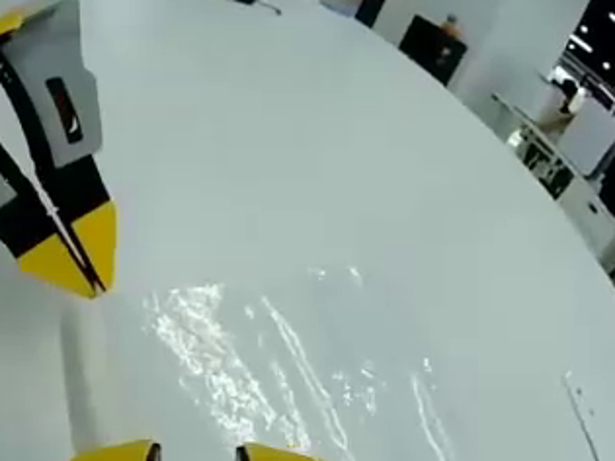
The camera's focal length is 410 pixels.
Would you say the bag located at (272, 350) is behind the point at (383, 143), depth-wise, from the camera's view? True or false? False.
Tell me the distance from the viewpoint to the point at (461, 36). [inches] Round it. 80in or so.
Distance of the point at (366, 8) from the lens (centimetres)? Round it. 239cm, roughly.
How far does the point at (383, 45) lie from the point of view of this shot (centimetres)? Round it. About 128cm.
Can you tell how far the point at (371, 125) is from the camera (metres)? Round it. Approximately 0.60m.
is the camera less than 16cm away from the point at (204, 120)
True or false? False.
